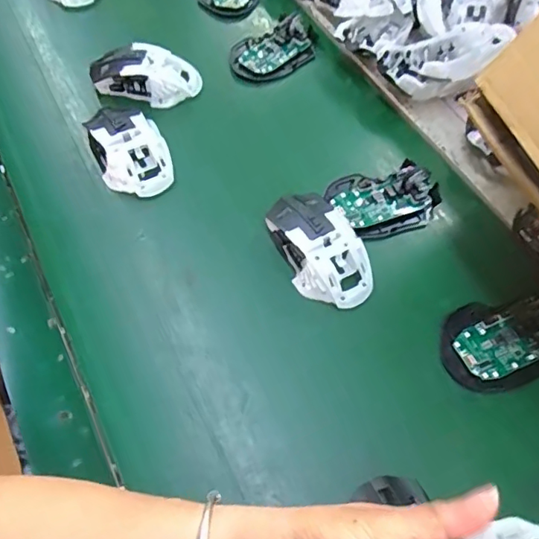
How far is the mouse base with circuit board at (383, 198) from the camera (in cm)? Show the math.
Opposite edges: (328, 202), (431, 173)
True span ≈ 10.2 cm
Span in pixels = √((431 − 328)² + (202 − 173)²) = 107 px
Focal length ≈ 520 px
Distance from the camera = focal length × true span / span in pixels = 520 × 10.2 / 107 = 49.6 cm
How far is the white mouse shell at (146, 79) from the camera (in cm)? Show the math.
Opposite edges: (93, 61), (202, 89)
True span ≈ 12.1 cm
Span in pixels = √((202 − 93)² + (89 − 61)²) = 113 px
Distance from the camera = focal length × true span / span in pixels = 520 × 12.1 / 113 = 55.7 cm
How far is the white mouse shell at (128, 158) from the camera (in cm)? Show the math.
Opposite edges: (111, 107), (147, 198)
True span ≈ 9.6 cm
Span in pixels = √((147 − 111)² + (198 − 107)²) = 98 px
Distance from the camera = focal length × true span / span in pixels = 520 × 9.6 / 98 = 50.9 cm
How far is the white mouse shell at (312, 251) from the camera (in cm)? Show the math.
Opposite edges: (296, 194), (349, 309)
True span ≈ 11.1 cm
Span in pixels = √((349 − 296)² + (309 − 194)²) = 127 px
Distance from the camera = focal length × true span / span in pixels = 520 × 11.1 / 127 = 45.4 cm
